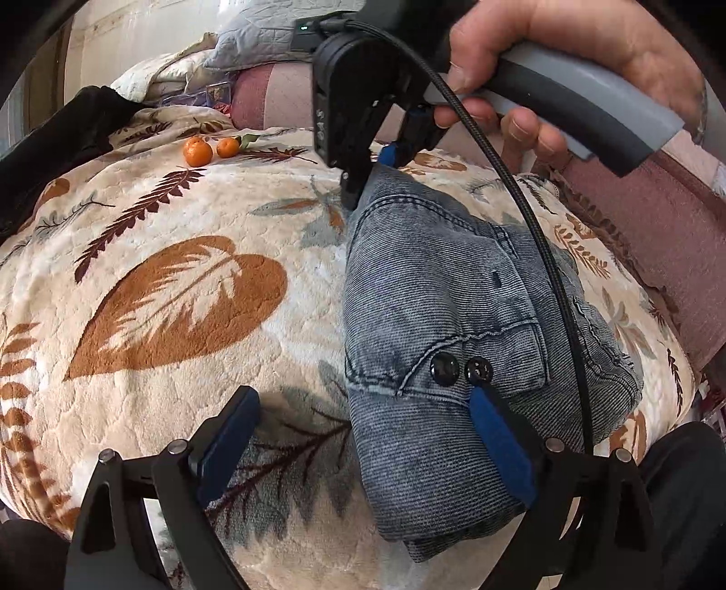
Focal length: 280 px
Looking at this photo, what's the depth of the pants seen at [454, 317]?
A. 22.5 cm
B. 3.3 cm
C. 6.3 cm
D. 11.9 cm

D.

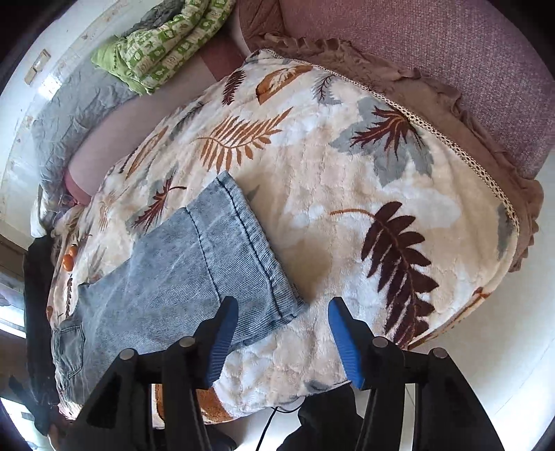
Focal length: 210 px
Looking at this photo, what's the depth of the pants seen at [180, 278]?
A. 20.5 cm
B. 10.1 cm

A.

